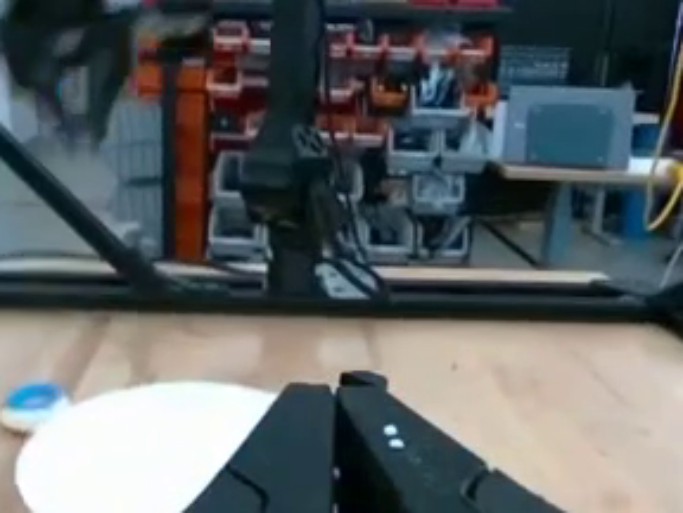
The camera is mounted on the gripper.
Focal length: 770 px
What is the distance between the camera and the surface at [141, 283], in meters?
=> 0.721 m.
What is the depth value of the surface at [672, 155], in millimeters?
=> 2366 mm.
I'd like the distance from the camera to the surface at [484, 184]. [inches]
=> 91.8 in.
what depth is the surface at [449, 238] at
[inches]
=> 85.9 in.
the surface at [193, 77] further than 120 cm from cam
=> Yes.
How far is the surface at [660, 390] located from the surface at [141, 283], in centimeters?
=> 45.7 cm.
